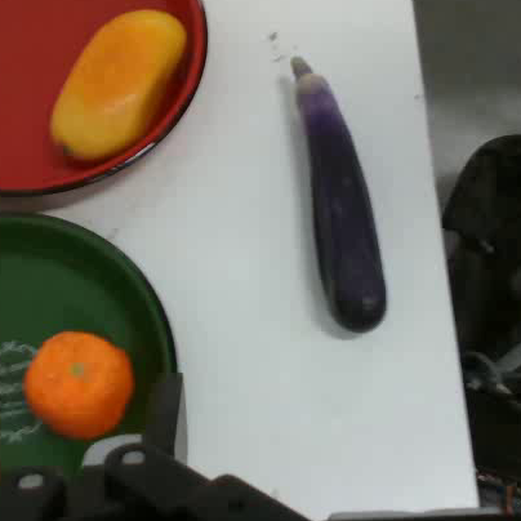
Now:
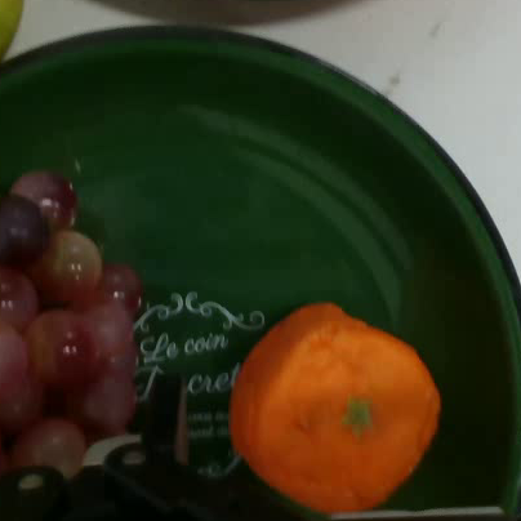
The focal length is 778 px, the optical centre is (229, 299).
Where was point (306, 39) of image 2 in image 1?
[68, 214]
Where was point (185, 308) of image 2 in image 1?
[10, 349]
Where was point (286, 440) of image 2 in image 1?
[43, 387]
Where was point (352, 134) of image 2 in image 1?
[82, 251]
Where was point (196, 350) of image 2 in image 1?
[15, 369]
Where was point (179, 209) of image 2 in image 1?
[4, 299]
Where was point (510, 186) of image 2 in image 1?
[174, 273]
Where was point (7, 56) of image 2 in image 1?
out of view
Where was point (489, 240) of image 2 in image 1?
[150, 293]
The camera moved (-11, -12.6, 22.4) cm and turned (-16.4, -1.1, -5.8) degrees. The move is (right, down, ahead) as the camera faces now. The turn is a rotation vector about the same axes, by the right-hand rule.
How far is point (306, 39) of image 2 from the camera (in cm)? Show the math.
Match in image 1: (68, 214)
Lens distortion: small
Without the rotation = (68, 214) rotated by (16.4, 1.1, 5.8) degrees = (93, -41)
Disparity in x = 93 - 306 = -213 px
Pixels from centre = 93 - 229 = -136 px
Depth = (focal length · move right - pixels from centre · move ahead) / disparity = (778 · (-11) - (-136) · 22.4) / (-213) = (-8558 - (-3046.4)) / (-213) = -5511.6 / (-213) = 25.9 cm
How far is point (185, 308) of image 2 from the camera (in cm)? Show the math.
Match in image 1: (10, 349)
Lens distortion: small
Without the rotation = (10, 349) rotated by (16.4, 1.1, 5.8) degrees = (28, 102)
Disparity in y = 102 - 308 = -206 px
Pixels from centre = 102 - 299 = -197 px
Depth = (focal length · move down - pixels from centre · move ahead) / disparity = (778 · (-12.6) - (-197) · 22.4) / (-206) = (-9802.8 - (-4412.8)) / (-206) = -5390 / (-206) = 26.2 cm
